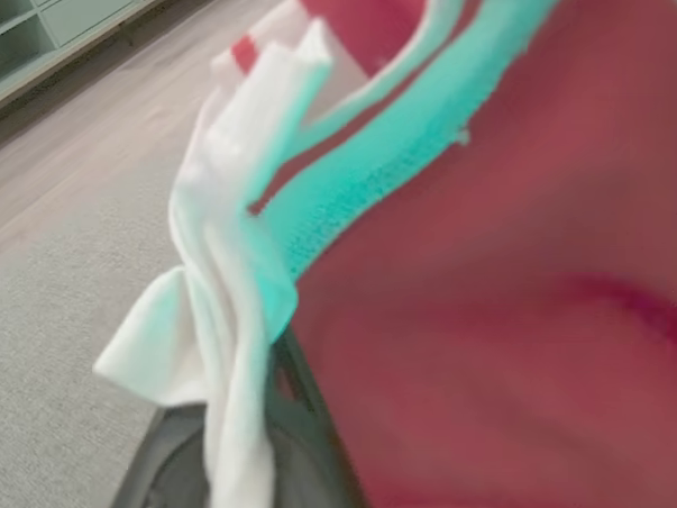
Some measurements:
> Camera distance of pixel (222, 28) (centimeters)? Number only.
214.6
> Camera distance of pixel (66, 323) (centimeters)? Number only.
28.5
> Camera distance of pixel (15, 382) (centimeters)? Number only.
25.6
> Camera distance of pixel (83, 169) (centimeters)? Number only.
148.3
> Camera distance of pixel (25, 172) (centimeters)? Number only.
160.9
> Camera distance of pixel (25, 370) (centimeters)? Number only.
26.1
